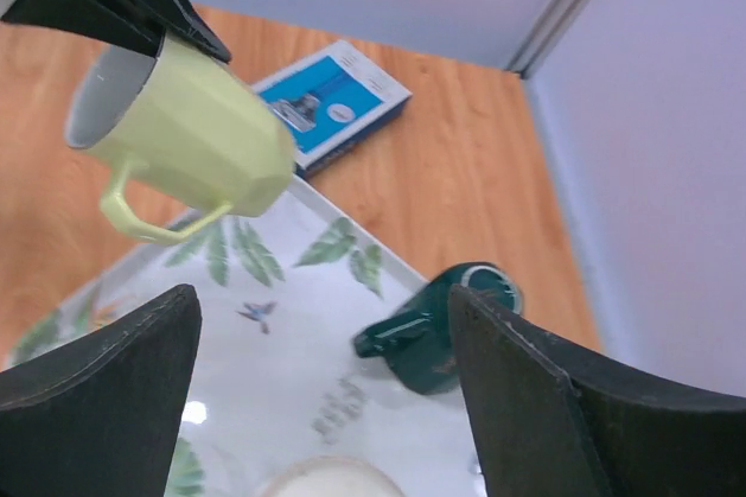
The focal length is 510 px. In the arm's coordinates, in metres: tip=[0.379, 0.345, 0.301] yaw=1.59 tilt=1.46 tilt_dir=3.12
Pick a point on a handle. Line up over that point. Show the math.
Handle: pixel (115, 208)
Spot straight below the gripper: (198, 459)
Gap right in the image ≈ -0.071 m
Gap up in the image ≈ 0.072 m
Image right, in the arm's axes = (cos(yaw), sin(yaw)) = (cos(1.59), sin(1.59)) = (-0.019, 1.000)
Image up, in the arm's axes = (-sin(yaw), cos(yaw)) = (-1.000, -0.019)
Move = gap right × image right + gap up × image up = -0.071 × (-0.019, 1.000) + 0.072 × (-1.000, -0.019) = (-0.071, -0.072) m
Goal = tip + move = (0.379, 0.345) + (-0.071, -0.072) = (0.308, 0.273) m
Length of the move = √((-0.071)² + (-0.072)²) = 0.101 m
Lined up to begin with (within 0.02 m)? 0.101 ≥ 0.02, so no
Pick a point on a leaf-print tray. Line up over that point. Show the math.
Leaf-print tray: pixel (294, 275)
Spot straight below the gripper: (198, 459)
Gap right in the image ≈ 0.063 m
Gap up in the image ≈ 0.160 m
Image right, in the arm's axes = (cos(yaw), sin(yaw)) = (cos(1.59), sin(1.59)) = (-0.019, 1.000)
Image up, in the arm's axes = (-sin(yaw), cos(yaw)) = (-1.000, -0.019)
Move = gap right × image right + gap up × image up = 0.063 × (-0.019, 1.000) + 0.160 × (-1.000, -0.019) = (-0.161, 0.060) m
Goal = tip + move = (0.379, 0.345) + (-0.161, 0.060) = (0.218, 0.405) m
Length of the move = √((-0.161)² + 0.060²) = 0.172 m
Lined up to begin with (within 0.02 m)? 0.172 ≥ 0.02, so no
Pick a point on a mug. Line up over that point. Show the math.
Mug: pixel (176, 123)
Spot straight below the gripper: (198, 459)
Gap right in the image ≈ -0.052 m
Gap up in the image ≈ 0.113 m
Image right, in the arm's axes = (cos(yaw), sin(yaw)) = (cos(1.59), sin(1.59)) = (-0.019, 1.000)
Image up, in the arm's axes = (-sin(yaw), cos(yaw)) = (-1.000, -0.019)
Move = gap right × image right + gap up × image up = -0.052 × (-0.019, 1.000) + 0.113 × (-1.000, -0.019) = (-0.112, -0.054) m
Goal = tip + move = (0.379, 0.345) + (-0.112, -0.054) = (0.267, 0.291) m
Length of the move = √((-0.112)² + (-0.054)²) = 0.124 m
Lined up to begin with (within 0.02 m)? 0.124 ≥ 0.02, so no
